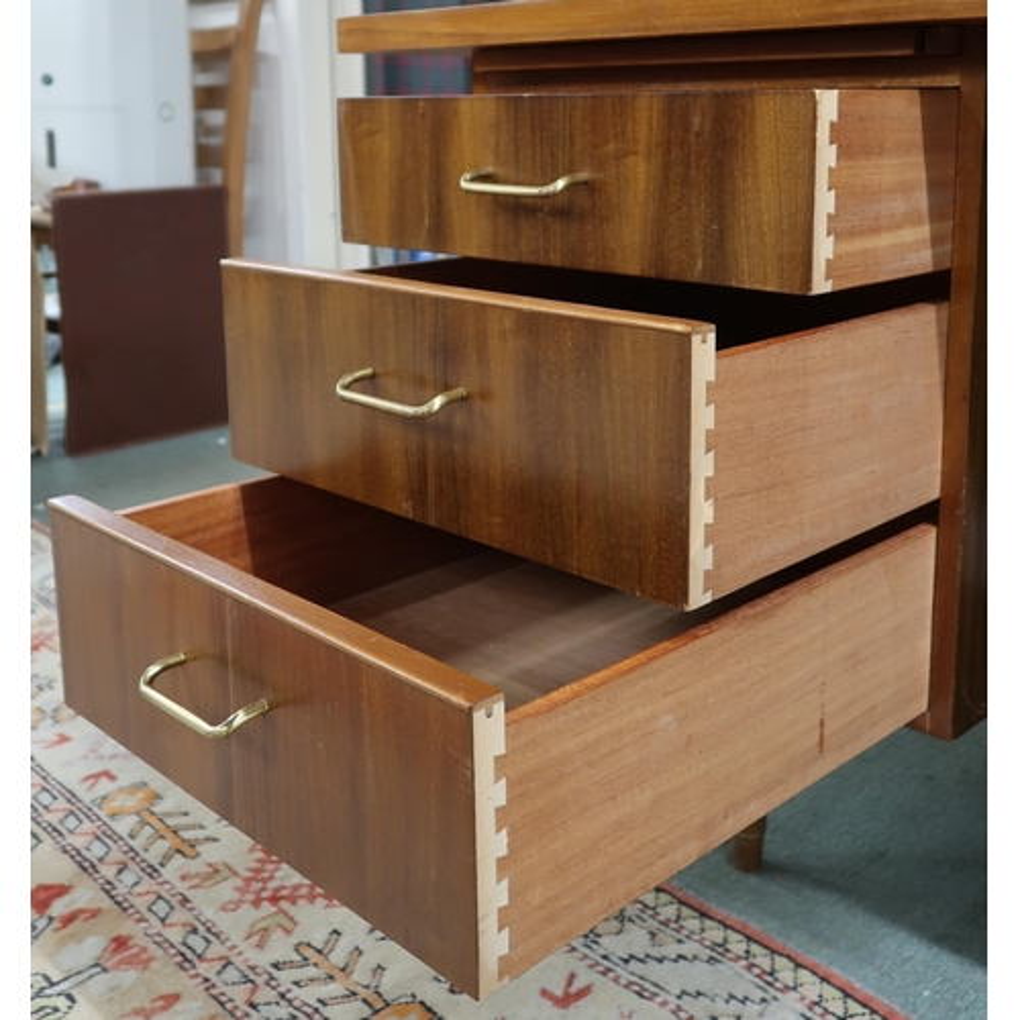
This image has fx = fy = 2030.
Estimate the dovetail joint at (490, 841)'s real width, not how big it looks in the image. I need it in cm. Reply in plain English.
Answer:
Measured across, the dovetail joint at (490, 841) comes to 1.8 cm.
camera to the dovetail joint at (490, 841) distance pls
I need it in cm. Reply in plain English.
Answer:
In this image, the depth of the dovetail joint at (490, 841) is roughly 119.9 cm.
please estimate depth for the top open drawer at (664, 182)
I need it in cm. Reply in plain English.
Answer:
The camera is separated from the top open drawer at (664, 182) by 140.4 cm.
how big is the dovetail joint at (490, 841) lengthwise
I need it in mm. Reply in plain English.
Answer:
Measured along its longest side, the dovetail joint at (490, 841) is about 170 mm.
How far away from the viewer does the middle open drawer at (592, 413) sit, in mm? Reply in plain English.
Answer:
In camera coordinates, the middle open drawer at (592, 413) has a depth of 1335 mm.
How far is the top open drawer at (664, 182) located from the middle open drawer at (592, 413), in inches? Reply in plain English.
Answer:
The distance of the top open drawer at (664, 182) from the middle open drawer at (592, 413) is about 7.3 in.
